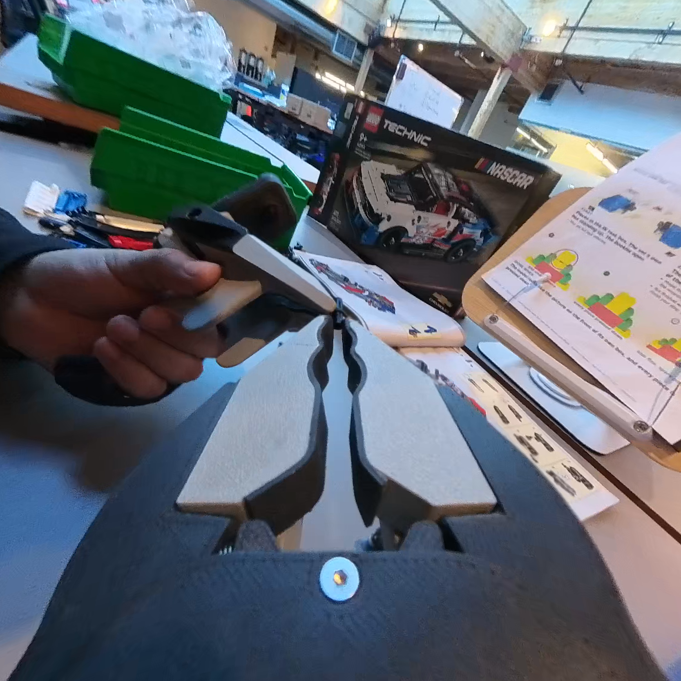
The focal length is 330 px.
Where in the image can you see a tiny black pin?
(339, 310)

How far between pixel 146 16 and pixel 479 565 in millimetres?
924

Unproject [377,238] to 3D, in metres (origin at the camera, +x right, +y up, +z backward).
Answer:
(0.077, 0.211, -0.695)

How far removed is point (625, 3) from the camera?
484.0 centimetres

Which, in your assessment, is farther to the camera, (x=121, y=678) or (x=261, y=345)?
(x=261, y=345)

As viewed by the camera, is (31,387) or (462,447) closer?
(462,447)

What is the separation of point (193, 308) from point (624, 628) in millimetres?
179

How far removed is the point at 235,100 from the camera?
4.224 metres

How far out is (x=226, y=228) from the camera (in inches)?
6.87

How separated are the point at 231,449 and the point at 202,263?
128 millimetres

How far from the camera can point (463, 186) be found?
21.98 inches

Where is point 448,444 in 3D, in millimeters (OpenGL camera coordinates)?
(25, -24, -76)

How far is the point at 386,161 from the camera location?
0.655 meters

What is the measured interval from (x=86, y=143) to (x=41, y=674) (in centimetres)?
87.6

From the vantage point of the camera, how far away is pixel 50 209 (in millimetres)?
398

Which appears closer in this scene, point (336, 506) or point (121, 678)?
point (121, 678)

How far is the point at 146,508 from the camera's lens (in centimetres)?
6.2

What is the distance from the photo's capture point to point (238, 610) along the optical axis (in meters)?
0.045
